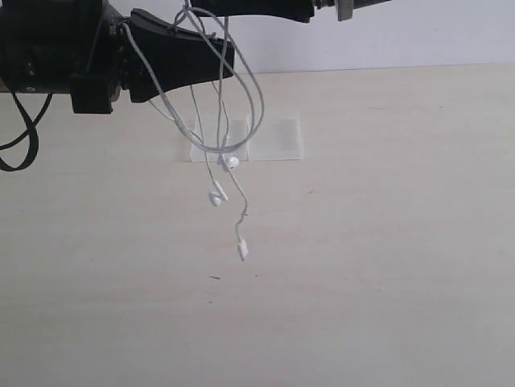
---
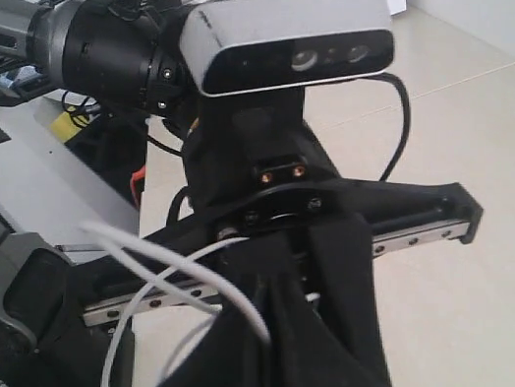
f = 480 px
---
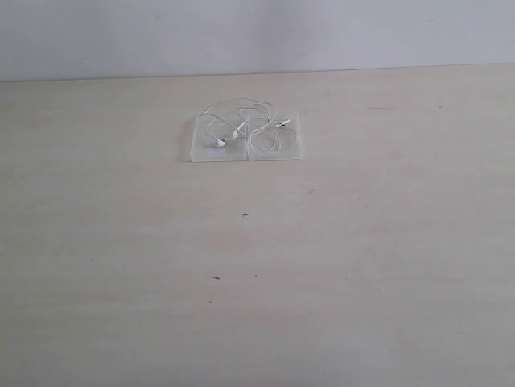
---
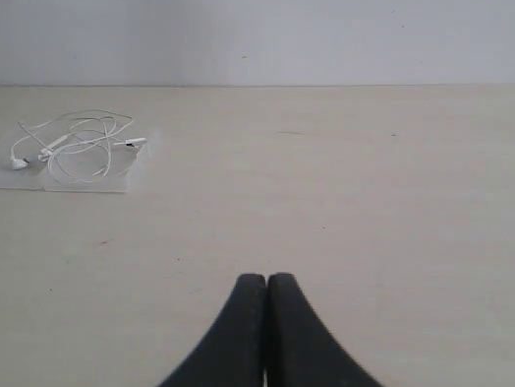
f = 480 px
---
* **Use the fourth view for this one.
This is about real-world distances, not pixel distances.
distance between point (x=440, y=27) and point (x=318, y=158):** 27.0 cm
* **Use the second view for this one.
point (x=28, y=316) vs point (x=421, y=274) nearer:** point (x=28, y=316)
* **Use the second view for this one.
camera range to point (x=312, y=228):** 17.6 cm
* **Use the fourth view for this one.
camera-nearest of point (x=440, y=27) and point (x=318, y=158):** point (x=318, y=158)
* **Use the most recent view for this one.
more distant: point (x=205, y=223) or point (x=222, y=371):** point (x=205, y=223)
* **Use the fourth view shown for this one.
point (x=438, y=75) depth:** 67.3 cm
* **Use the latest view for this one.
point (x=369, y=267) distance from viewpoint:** 39.1 cm
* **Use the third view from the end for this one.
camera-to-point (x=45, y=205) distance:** 138.2 cm
